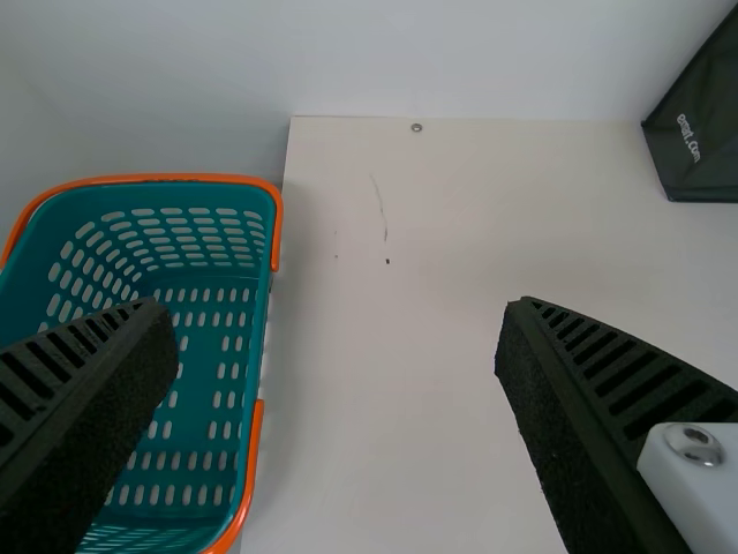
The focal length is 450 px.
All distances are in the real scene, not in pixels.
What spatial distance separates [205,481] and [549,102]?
0.625m

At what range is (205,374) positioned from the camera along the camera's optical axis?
58.4cm

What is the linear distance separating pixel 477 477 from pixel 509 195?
32.3cm

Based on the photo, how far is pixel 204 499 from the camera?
48.0 centimetres

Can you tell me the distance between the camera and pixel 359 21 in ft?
1.636

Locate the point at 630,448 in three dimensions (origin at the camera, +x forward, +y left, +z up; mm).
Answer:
(69, -41, -28)

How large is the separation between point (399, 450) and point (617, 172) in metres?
0.439

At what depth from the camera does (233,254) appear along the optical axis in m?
0.615

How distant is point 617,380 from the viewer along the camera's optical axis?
0.083 m

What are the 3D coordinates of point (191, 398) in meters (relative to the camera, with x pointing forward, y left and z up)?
(0.560, 0.221, -0.161)

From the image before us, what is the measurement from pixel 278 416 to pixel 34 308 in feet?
0.859

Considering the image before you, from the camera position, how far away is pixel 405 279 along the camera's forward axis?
49.6cm

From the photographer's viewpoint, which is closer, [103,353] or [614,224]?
[103,353]

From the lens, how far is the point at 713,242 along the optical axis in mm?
521

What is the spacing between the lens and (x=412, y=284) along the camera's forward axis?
19.43 inches

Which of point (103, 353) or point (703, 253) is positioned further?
point (703, 253)

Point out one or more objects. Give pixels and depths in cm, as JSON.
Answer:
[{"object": "basket", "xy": [262, 323], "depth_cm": 41.0}]

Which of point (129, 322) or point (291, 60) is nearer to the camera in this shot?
point (129, 322)
